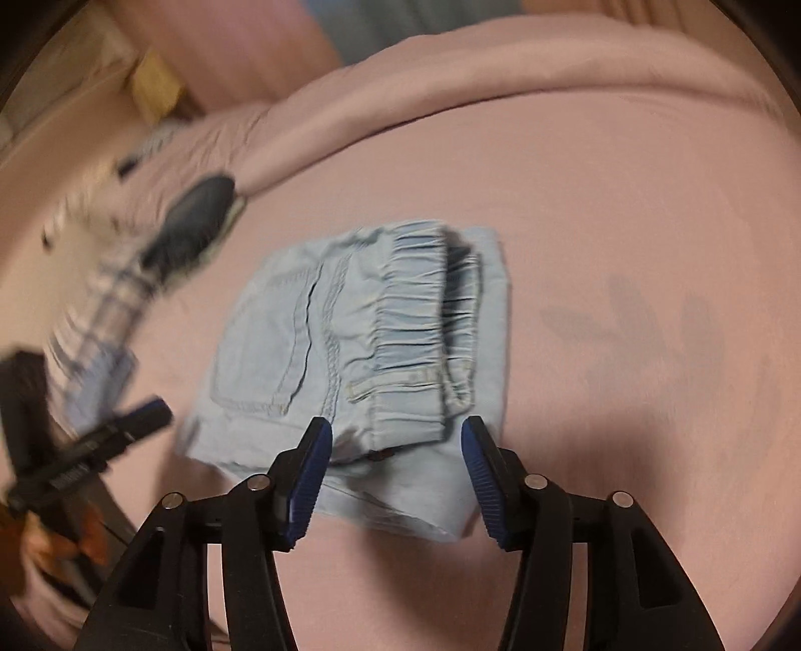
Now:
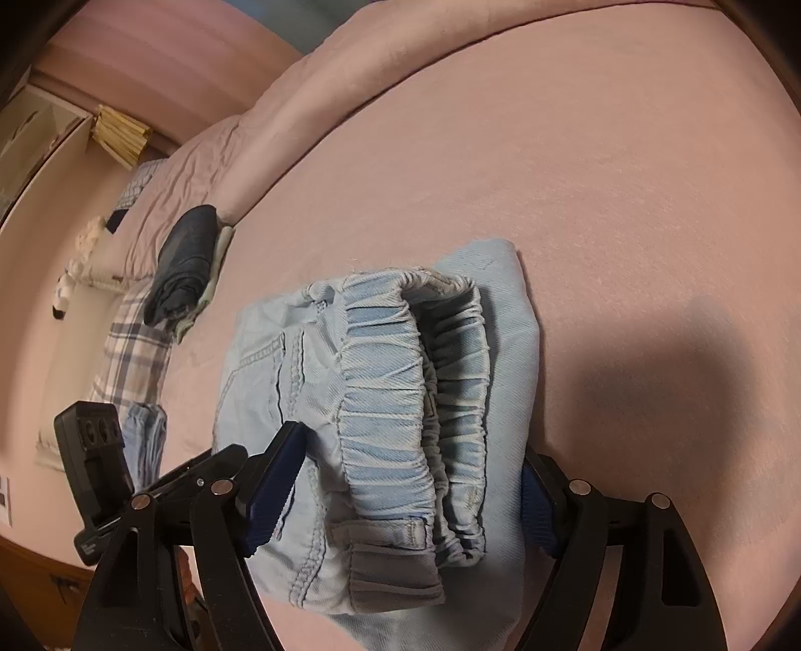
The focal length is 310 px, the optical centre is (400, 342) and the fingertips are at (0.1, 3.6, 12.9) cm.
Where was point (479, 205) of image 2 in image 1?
[483, 213]
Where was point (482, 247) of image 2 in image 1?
[479, 230]
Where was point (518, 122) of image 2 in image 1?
[522, 166]
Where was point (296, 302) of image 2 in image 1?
[341, 240]
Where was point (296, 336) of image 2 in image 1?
[340, 260]
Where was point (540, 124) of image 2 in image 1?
[537, 170]
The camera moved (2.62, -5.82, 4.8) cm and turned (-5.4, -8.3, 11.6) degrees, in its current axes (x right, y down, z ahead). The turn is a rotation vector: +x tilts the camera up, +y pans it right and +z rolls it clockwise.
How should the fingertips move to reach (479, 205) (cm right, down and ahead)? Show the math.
Match in image 1: (483, 213)
Lens distortion: too large to triangulate
Depth by eye ≈ 14.2 cm
Right of the camera ≈ 4.0 cm
Down from the camera ≈ -6.9 cm
Offset = (right, down, depth) - fingertips = (4.0, -6.9, 14.2) - (0.1, 3.6, 12.9) = (3.9, -10.5, 1.3) cm
Would closing now pinch that exact spot? no
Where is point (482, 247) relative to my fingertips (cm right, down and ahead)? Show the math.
Match in image 1: (479, 230)
Lens distortion: too large to triangulate
Depth by eye ≈ 11.8 cm
Right of the camera ≈ 3.3 cm
Down from the camera ≈ -3.8 cm
Offset = (right, down, depth) - fingertips = (3.3, -3.8, 11.8) - (0.1, 3.6, 12.9) = (3.2, -7.4, -1.1) cm
Would closing now pinch that exact spot? no
